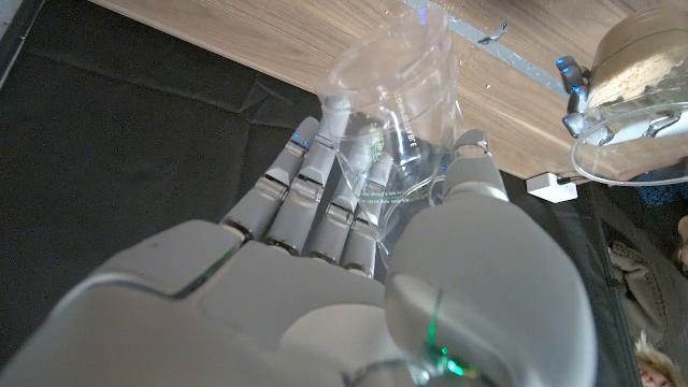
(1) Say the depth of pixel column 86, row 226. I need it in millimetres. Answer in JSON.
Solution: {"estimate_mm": 394}
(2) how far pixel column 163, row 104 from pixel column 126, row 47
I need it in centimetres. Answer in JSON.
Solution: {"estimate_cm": 12.7}
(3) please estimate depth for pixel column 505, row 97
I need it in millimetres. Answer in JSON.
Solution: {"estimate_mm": 491}
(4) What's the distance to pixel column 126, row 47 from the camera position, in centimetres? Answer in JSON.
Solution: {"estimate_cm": 47.2}
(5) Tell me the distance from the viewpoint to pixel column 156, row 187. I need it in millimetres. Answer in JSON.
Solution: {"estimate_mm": 439}
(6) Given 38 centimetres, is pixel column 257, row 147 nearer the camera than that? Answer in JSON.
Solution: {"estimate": false}
